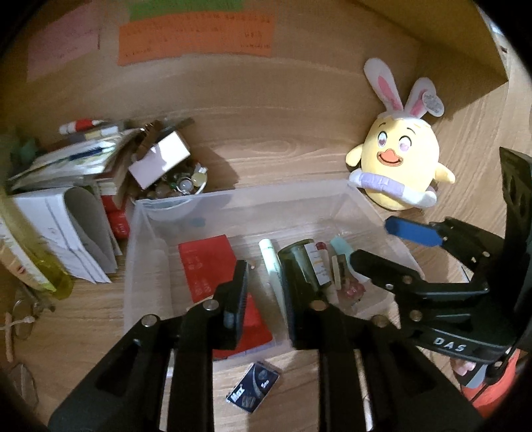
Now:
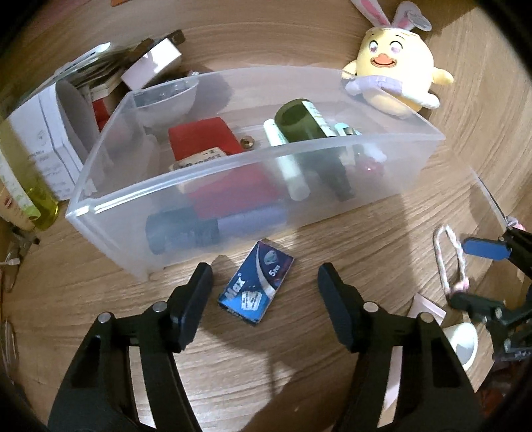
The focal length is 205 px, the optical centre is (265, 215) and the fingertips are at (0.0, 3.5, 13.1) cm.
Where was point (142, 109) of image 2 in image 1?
[152, 211]
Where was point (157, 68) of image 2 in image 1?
[166, 166]
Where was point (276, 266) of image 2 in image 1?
[266, 381]
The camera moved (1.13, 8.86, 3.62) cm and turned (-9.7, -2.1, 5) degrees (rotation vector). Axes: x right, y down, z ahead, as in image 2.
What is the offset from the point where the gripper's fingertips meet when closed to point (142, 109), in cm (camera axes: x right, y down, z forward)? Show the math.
Same point in image 1: (152, 211)
Lens distortion: too large to triangulate
Estimated depth ≈ 16.0 cm
Right of the camera ≈ -12.6 cm
Down from the camera ≈ -10.8 cm
Offset = (right, down, depth) - fingertips = (-12.6, -10.8, 16.0) - (0.0, 3.5, 13.1) = (-12.6, -14.3, 2.9) cm
Is that point where the fingertips would close? no
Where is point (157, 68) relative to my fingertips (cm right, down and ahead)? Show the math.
Same point in image 1: (166, 166)
Lens distortion: too large to triangulate
Estimated depth ≈ 16.5 cm
Right of the camera ≈ -12.5 cm
Down from the camera ≈ -16.9 cm
Offset = (right, down, depth) - fingertips = (-12.5, -16.9, 16.5) - (0.0, 3.5, 13.1) = (-12.5, -20.4, 3.4) cm
Is that point where the fingertips would close? no
